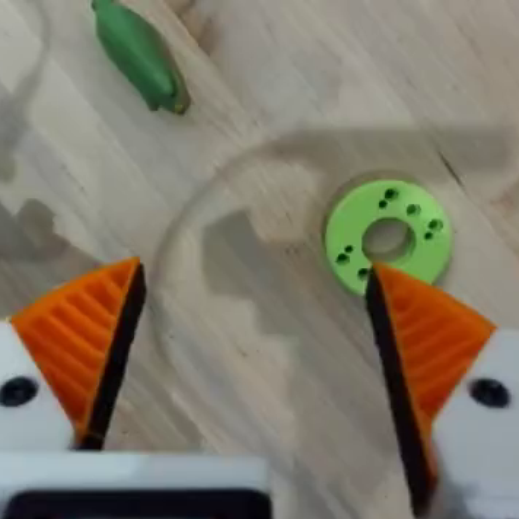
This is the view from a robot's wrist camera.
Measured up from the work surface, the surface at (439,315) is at 27.5 centimeters.
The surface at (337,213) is 1.8 centimeters above the work surface.
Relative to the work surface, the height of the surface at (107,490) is 33.2 centimeters.
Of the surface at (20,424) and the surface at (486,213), the surface at (20,424) is higher.
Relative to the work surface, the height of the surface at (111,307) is 27.9 centimeters.
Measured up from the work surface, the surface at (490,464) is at 31.8 centimeters.
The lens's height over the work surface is 40.4 centimeters.
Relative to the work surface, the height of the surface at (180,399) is 0.0 centimeters.
